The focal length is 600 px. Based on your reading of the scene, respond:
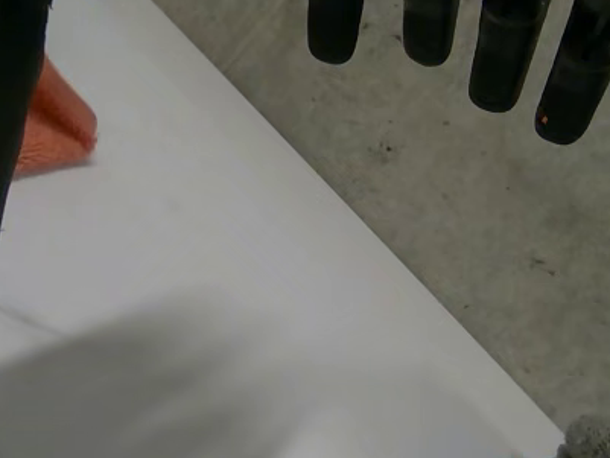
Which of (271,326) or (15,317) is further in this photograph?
(271,326)

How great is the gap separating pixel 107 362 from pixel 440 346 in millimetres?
381

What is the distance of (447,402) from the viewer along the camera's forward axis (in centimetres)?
45.6

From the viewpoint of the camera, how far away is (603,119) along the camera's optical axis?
1.968 ft

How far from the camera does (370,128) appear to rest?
2.229 ft

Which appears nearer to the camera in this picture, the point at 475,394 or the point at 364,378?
the point at 364,378

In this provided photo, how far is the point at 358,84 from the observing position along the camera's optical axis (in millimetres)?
679

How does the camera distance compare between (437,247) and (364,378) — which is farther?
(437,247)

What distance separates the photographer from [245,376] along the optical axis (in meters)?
0.291

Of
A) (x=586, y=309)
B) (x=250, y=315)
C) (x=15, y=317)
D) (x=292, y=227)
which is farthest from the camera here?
(x=586, y=309)

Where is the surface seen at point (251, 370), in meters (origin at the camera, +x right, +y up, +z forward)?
(-0.027, -0.071, 0.298)

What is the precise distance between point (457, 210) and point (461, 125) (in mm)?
91

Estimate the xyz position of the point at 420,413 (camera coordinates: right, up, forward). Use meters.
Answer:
(0.080, -0.126, 0.403)

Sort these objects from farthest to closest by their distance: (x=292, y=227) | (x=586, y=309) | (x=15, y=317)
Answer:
(x=586, y=309) > (x=292, y=227) > (x=15, y=317)

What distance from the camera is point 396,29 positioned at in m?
0.658

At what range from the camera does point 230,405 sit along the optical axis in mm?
265

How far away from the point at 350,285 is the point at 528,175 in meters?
0.258

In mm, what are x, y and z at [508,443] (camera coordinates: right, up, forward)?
(169, -178, 482)

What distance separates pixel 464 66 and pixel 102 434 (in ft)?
1.807

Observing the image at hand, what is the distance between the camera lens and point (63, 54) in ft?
1.380

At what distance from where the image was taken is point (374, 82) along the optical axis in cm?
67.2

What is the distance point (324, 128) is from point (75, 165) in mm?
408

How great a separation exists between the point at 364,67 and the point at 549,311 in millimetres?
333
